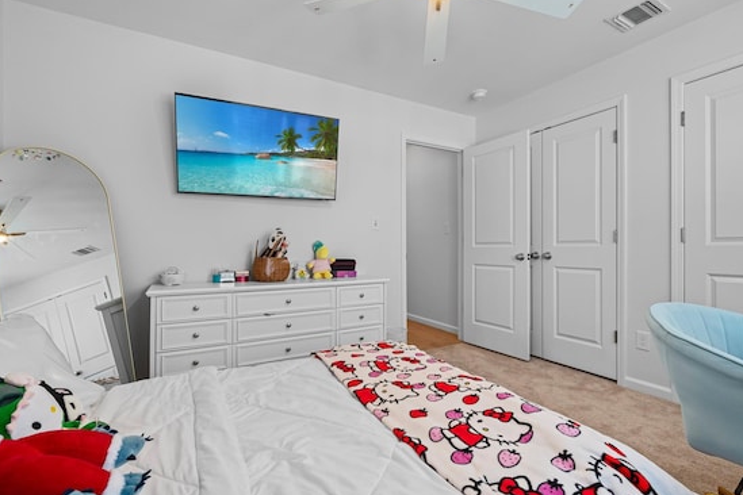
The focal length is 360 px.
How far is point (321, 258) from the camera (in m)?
3.031
